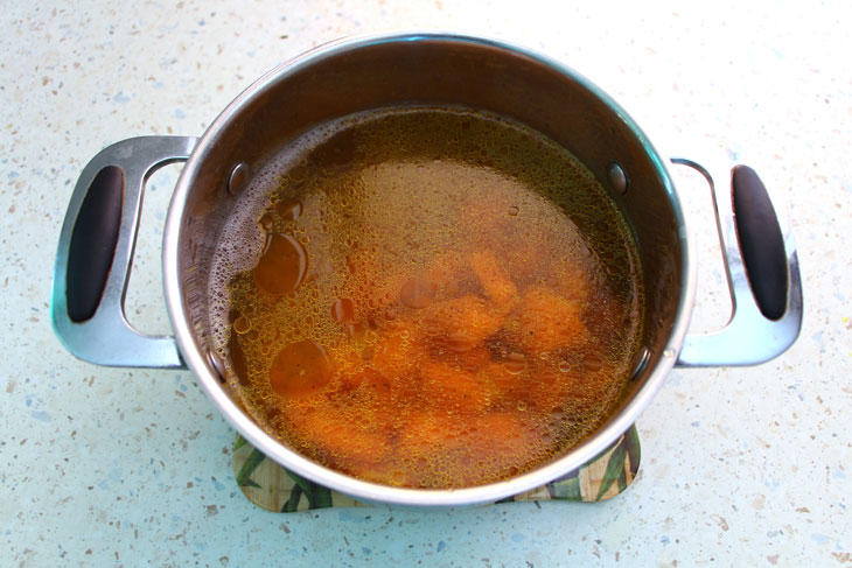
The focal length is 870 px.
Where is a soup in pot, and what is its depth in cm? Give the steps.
Position in the image: (427, 299)
Opposite edges: (210, 285), (641, 316)
Apparent size = √((641 - 210)² + (316 - 285)²) = 432 px
True size ≈ 20.7 cm
Depth = focal length · true size / apparent size = 870 · 20.7 / 432 = 41.7 cm
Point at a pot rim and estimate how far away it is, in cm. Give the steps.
Position in the image: (358, 484)
Opposite edges: (167, 218), (662, 381)
Apparent size = √((662 - 167)² + (381 - 218)²) = 521 px
True size ≈ 20.2 cm
Depth = focal length · true size / apparent size = 870 · 20.2 / 521 = 33.7 cm
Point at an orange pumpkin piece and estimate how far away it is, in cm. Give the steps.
Position in the image: (343, 436)
Opposite edges: (288, 416), (389, 453)
Apparent size = √((389 - 288)² + (453 - 416)²) = 108 px
True size ≈ 4.8 cm
Depth = focal length · true size / apparent size = 870 · 4.8 / 108 = 38.7 cm
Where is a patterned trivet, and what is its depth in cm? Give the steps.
Position in the image: (314, 495)
Opposite edges: (241, 484), (636, 470)
Apparent size = √((636 - 241)² + (484 - 470)²) = 395 px
True size ≈ 19.3 cm
Depth = focal length · true size / apparent size = 870 · 19.3 / 395 = 42.5 cm
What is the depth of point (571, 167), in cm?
44.4
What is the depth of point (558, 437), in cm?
39.5
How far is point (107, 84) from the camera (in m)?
0.498
